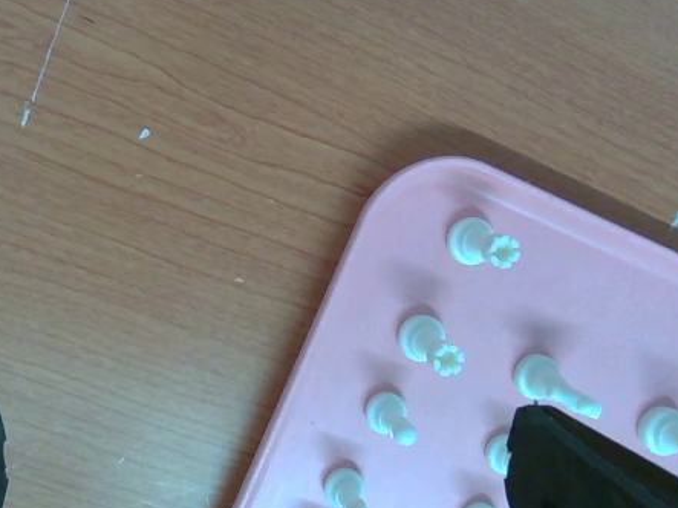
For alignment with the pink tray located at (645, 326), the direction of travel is right.
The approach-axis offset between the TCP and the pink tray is 13 cm.
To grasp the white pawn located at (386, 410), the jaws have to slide right.
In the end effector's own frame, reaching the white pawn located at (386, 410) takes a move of 5 cm to the right, 9 cm down and 10 cm forward.
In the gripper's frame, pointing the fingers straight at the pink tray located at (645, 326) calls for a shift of 16 cm to the right and 7 cm down.
